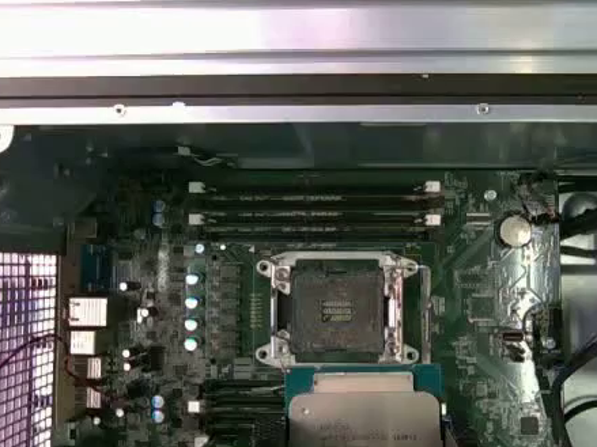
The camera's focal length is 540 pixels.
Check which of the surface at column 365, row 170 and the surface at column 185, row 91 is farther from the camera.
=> surface at column 365, row 170
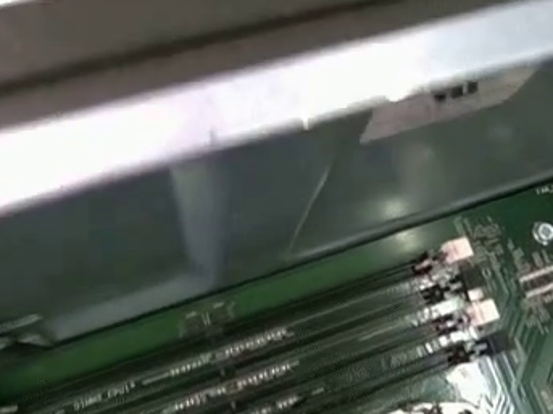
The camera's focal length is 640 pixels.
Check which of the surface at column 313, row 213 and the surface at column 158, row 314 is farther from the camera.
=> surface at column 158, row 314
